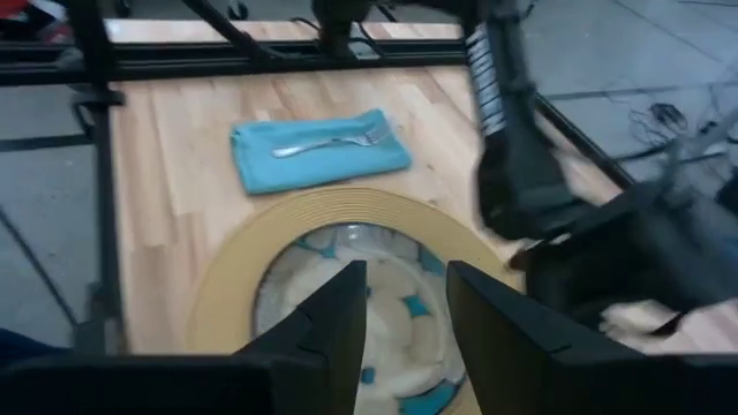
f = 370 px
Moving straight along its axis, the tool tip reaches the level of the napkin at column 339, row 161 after 0.41 m.
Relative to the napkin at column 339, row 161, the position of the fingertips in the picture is lower.
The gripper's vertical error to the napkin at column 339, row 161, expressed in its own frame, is 0.06 m down.
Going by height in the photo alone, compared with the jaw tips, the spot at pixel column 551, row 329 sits lower.
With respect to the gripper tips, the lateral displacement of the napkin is 0.06 m to the left.
